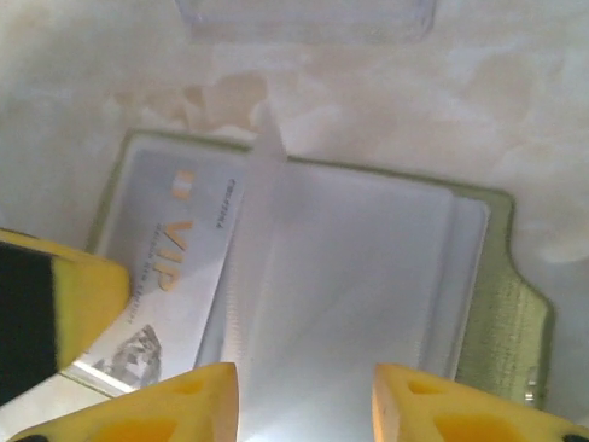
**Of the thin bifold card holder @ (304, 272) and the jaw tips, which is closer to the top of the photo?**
The thin bifold card holder @ (304, 272) is closer to the top edge than the jaw tips.

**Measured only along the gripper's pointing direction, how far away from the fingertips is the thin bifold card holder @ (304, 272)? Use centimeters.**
The thin bifold card holder @ (304, 272) is 7.3 centimeters ahead.

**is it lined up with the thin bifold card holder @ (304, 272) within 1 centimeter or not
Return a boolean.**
False

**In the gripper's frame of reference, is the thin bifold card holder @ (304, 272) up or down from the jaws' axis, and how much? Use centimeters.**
The gripper's vertical error to the thin bifold card holder @ (304, 272), expressed in its own frame, is 2.1 centimeters down.

